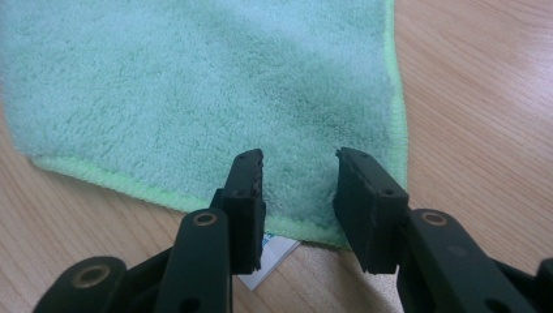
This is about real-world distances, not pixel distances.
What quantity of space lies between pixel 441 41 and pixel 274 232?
13.7 centimetres

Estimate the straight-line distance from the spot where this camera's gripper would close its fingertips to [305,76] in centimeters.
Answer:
4.6

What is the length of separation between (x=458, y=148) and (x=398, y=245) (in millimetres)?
73

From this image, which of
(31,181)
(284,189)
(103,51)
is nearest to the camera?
(284,189)

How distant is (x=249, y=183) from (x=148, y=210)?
55 mm

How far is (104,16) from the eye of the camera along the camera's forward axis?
160 mm

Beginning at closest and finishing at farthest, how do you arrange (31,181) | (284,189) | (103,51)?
(284,189) → (31,181) → (103,51)

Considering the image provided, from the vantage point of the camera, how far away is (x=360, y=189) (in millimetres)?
76

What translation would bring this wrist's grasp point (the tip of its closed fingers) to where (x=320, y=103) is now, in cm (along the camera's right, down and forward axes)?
(0.9, -3.0, 0.3)

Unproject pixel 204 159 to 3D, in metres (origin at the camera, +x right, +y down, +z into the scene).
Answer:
(-0.026, 0.001, 0.105)

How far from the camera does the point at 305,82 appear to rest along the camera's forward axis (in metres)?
0.12

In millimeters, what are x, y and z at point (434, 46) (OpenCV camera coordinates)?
(84, -59, 148)

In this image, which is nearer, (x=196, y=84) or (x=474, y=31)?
(x=196, y=84)

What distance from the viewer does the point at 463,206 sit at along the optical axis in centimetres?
10.7

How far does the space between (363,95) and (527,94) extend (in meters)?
0.08

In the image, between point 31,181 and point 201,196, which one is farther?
point 31,181

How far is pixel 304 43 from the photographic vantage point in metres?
0.14

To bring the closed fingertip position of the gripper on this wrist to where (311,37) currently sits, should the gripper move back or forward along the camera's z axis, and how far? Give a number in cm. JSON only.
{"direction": "forward", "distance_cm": 3.1}

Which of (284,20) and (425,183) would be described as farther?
(284,20)

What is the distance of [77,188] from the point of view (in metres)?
0.11

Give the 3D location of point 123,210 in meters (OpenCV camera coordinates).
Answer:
(-0.062, 0.022, 0.115)

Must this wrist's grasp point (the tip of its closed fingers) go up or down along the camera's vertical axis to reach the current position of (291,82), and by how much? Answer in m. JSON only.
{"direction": "up", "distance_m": 0.041}

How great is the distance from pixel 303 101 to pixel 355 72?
0.127ft

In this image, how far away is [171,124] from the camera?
117mm

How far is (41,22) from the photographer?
0.16 metres

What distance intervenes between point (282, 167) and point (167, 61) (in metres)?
0.08

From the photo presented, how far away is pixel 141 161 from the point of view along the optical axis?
0.11 m
